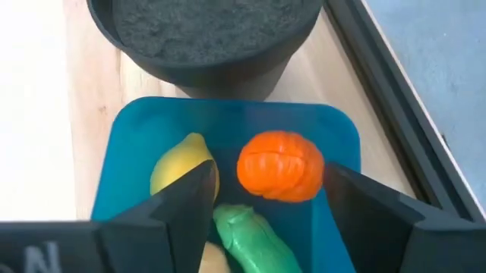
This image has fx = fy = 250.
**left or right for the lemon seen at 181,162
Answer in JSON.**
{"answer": "left"}

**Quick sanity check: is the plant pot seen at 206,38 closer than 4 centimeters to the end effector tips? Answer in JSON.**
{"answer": false}

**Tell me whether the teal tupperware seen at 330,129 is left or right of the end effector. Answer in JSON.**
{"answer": "right"}

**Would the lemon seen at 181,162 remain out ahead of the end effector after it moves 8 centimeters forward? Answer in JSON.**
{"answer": false}

